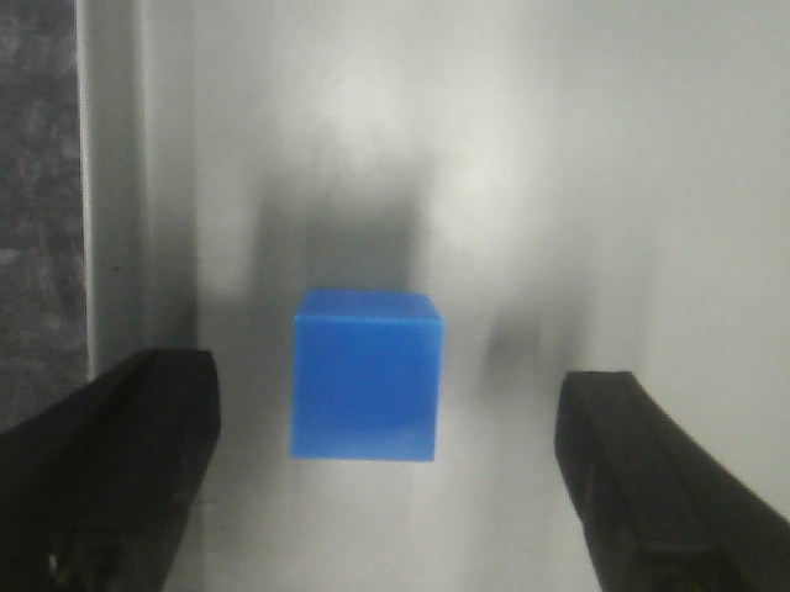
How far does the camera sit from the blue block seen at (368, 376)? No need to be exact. 0.14 meters
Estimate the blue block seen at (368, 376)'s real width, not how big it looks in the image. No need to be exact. 0.03 meters
